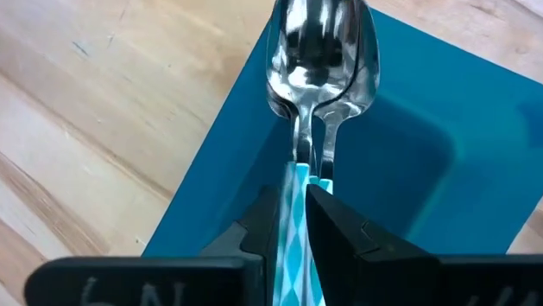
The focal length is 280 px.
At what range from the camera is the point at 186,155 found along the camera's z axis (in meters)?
0.200

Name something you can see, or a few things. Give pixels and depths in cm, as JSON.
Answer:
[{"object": "blue tray", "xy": [429, 170], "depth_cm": 16.7}]

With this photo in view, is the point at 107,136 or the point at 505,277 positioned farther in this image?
the point at 107,136

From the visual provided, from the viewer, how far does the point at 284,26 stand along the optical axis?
0.115m

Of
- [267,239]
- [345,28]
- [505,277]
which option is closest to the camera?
[505,277]

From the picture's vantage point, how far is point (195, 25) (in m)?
0.205

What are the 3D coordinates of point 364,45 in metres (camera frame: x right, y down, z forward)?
(0.039, -0.045, 0.117)

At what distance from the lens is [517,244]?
0.523ft

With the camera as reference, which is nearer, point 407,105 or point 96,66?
point 407,105

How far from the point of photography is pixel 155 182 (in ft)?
0.669

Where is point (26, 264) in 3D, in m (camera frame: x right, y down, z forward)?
(-0.195, 0.089, 0.221)

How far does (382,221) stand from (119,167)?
18.9cm

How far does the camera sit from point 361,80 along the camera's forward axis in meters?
0.121

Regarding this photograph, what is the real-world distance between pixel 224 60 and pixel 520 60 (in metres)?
0.183

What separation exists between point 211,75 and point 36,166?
16.3 cm

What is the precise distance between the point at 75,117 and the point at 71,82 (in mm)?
29

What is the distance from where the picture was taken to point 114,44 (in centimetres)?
21.7

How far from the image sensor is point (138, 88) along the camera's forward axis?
211 millimetres
